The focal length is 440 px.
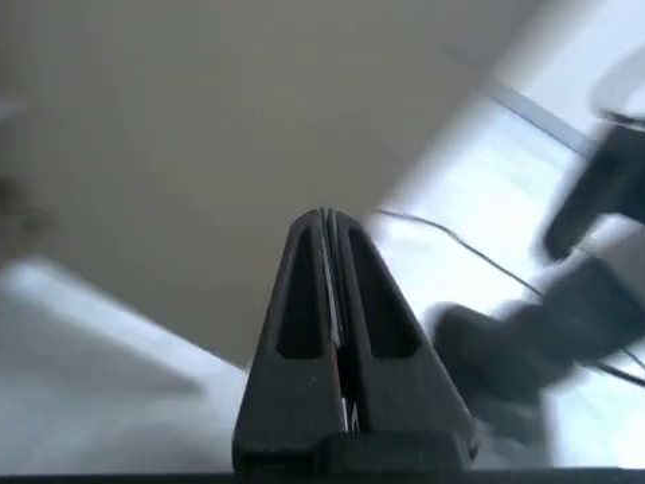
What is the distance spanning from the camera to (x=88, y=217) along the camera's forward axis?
553 mm

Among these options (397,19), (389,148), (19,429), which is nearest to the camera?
(397,19)

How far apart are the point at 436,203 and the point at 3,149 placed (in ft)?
4.084

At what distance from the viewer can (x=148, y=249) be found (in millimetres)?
581

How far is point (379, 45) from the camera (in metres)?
0.357

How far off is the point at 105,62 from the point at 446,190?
1.334 m

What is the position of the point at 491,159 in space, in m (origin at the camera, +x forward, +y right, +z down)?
(1.928, 0.719, -0.355)

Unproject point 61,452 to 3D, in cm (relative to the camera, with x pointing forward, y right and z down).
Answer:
(62.5, -39.5, 31.8)

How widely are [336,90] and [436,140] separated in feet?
0.336

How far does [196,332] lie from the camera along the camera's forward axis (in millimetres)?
721

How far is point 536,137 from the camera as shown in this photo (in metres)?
2.413

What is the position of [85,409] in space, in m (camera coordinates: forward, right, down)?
(0.676, -0.385, 0.271)

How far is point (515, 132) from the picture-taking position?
227.6cm

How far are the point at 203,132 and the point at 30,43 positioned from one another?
181mm

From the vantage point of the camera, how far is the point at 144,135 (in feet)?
1.475

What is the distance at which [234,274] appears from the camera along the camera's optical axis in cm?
59.2

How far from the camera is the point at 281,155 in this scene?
44.3cm

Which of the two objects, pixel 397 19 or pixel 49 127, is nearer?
pixel 397 19

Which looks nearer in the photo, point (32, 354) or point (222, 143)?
point (222, 143)

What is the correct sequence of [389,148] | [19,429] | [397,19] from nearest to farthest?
[397,19] → [389,148] → [19,429]

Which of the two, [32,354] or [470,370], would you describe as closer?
[470,370]

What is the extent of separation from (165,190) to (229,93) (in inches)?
6.19

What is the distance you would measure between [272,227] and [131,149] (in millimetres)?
179
